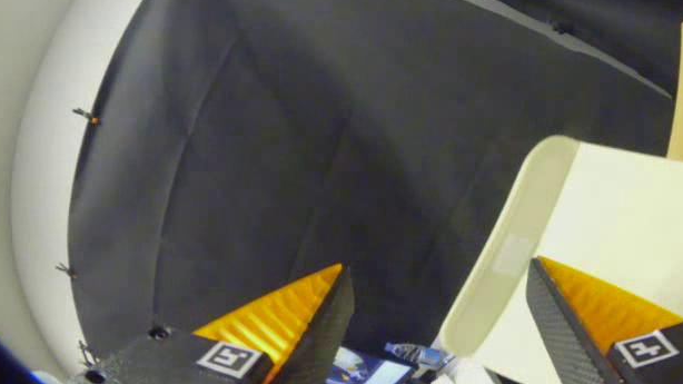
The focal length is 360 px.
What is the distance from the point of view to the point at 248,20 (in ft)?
2.974

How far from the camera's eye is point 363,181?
2.840ft

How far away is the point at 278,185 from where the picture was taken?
34.54 inches

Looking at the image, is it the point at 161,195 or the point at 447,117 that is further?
the point at 161,195

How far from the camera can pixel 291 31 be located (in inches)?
33.62

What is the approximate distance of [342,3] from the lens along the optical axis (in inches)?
31.61

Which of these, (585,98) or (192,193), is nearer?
(585,98)

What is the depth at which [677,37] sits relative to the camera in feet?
1.494

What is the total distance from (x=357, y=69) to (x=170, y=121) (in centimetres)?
54.1

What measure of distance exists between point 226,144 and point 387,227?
0.462 m

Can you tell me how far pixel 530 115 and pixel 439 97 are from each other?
21.1 centimetres

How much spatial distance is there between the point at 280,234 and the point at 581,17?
92.8cm

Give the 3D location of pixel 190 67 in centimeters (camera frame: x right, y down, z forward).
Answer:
(-44.6, -36.7, 91.8)

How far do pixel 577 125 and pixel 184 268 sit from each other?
1.073 m

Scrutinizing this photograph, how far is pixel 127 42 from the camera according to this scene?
3.140 ft

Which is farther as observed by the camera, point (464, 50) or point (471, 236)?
point (471, 236)

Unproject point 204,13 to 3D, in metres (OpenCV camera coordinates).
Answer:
(-0.448, -0.565, 0.918)

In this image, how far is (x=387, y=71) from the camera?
2.595 ft

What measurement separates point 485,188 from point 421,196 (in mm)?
151

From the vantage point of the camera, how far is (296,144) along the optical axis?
2.892ft

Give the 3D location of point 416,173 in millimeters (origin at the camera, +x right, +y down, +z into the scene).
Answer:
(171, -48, 822)
